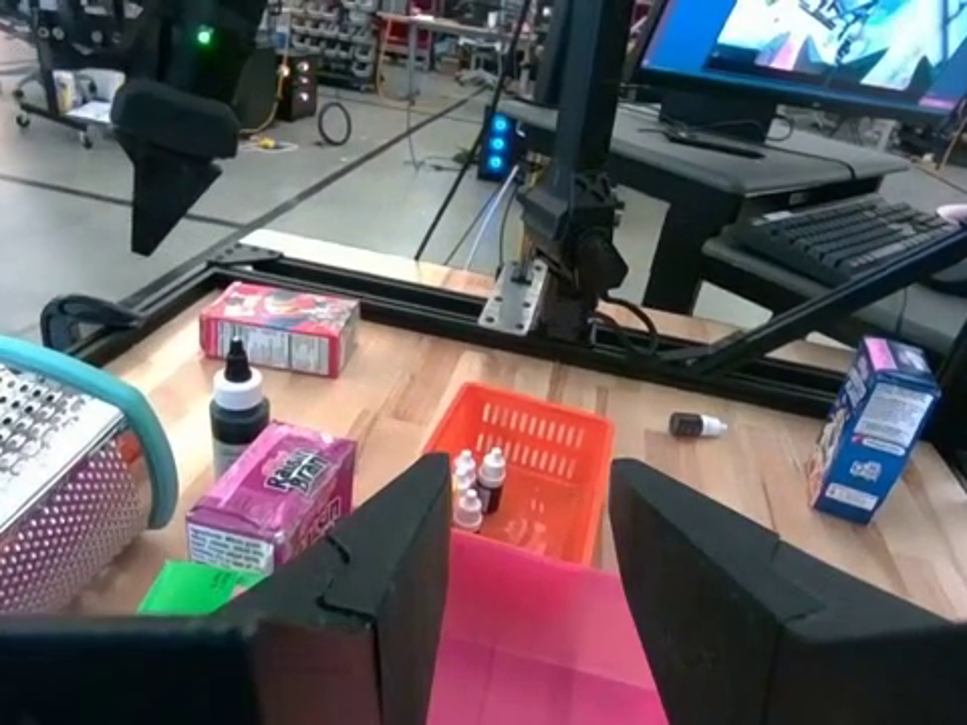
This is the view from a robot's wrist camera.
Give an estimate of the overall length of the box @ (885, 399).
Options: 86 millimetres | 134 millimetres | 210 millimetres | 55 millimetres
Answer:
134 millimetres
